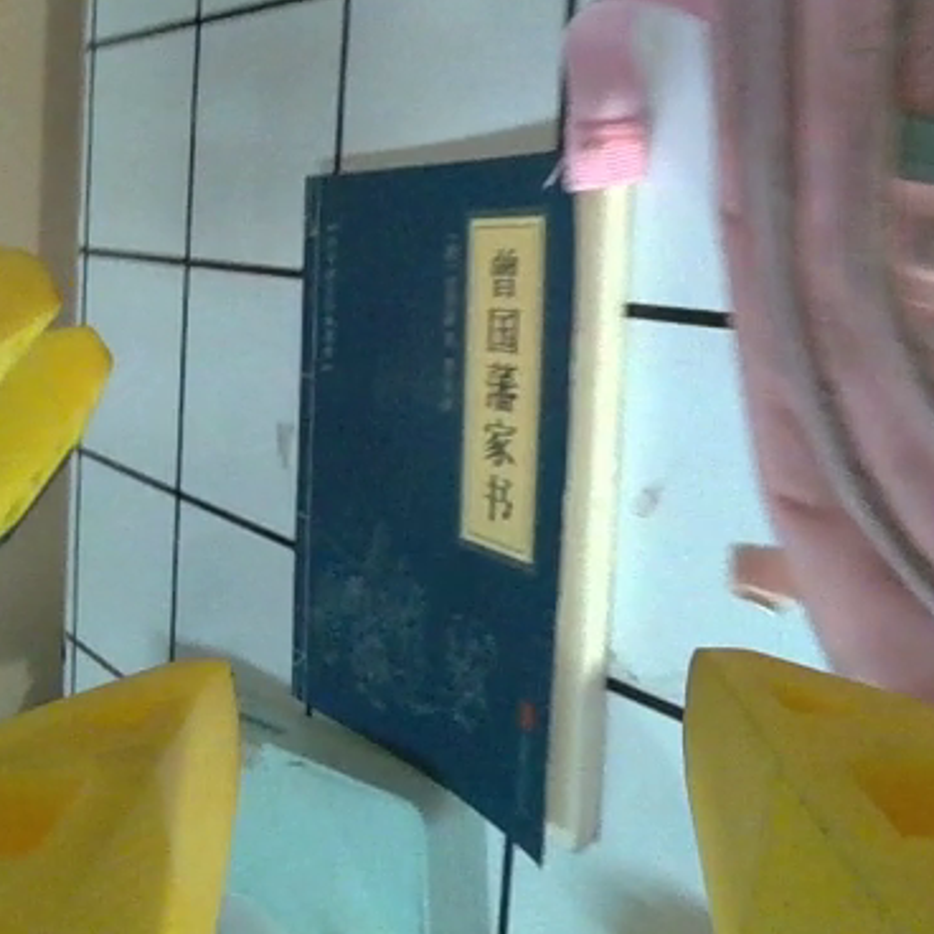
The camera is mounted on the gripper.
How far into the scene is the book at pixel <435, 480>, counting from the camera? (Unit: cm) 30 cm
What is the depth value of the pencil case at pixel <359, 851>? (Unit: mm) 309 mm
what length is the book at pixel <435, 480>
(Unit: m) 0.18 m
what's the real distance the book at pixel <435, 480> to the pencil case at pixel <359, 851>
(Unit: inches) 5 in
